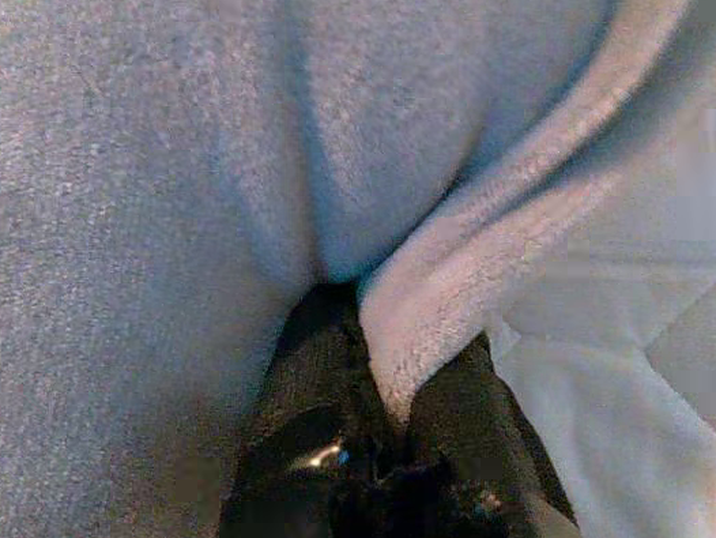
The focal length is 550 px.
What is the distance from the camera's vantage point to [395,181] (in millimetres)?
68

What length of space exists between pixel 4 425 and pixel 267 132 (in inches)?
1.80

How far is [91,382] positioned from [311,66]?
4.5cm

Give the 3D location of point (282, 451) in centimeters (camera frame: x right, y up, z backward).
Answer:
(-0.8, -2.0, -6.1)

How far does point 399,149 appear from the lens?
0.066 metres

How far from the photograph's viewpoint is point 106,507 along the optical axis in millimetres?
72

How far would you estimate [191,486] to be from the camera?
8.0 cm

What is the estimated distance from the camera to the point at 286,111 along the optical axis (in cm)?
6.2

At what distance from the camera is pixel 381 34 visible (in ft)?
0.197

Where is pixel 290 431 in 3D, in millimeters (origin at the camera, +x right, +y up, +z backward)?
(-8, -18, -62)

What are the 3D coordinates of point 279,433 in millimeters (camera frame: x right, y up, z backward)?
(-9, -18, -62)

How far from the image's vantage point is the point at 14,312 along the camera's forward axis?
0.062 meters

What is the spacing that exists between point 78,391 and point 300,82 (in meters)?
0.045

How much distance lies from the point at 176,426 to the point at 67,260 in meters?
0.028

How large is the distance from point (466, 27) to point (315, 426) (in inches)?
1.83

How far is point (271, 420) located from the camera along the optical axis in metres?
0.063

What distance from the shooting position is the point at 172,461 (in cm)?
7.7

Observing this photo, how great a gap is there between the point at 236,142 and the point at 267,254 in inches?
0.62
